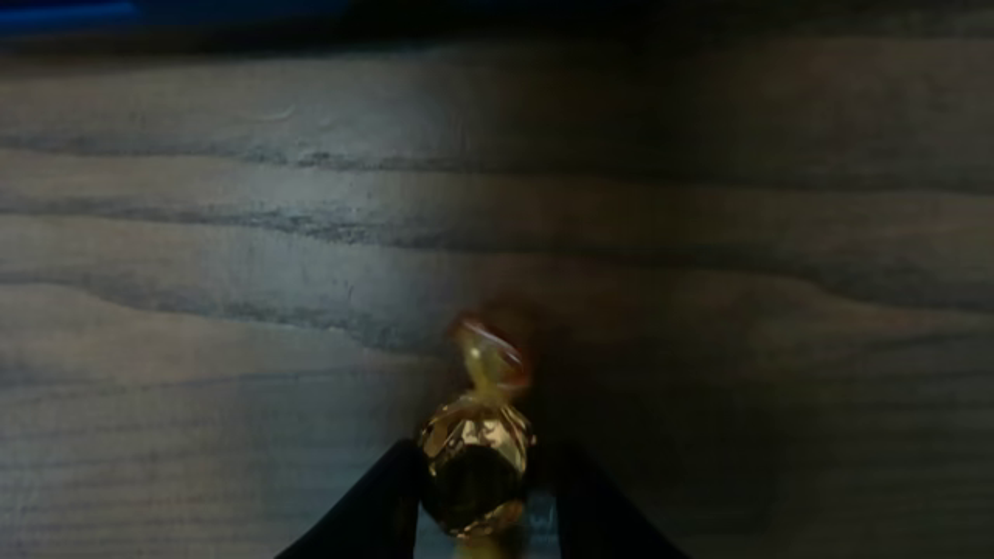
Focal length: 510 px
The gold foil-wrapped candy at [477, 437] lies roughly 0.6 in from the fingertips.
